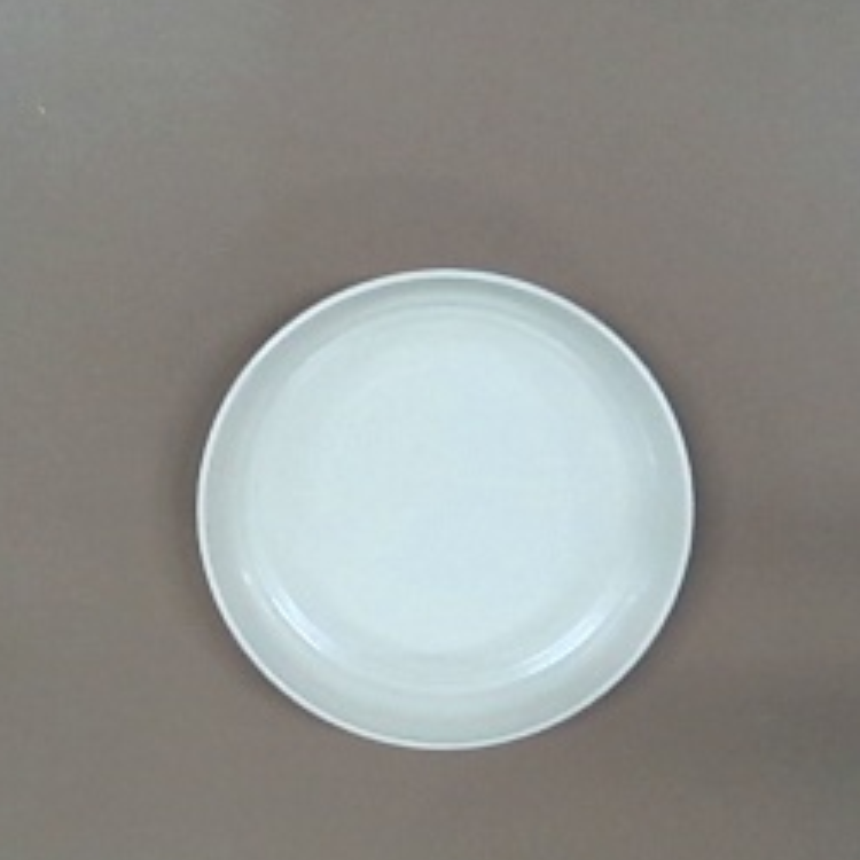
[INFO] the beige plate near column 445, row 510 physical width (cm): 20
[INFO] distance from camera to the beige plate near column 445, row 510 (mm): 555
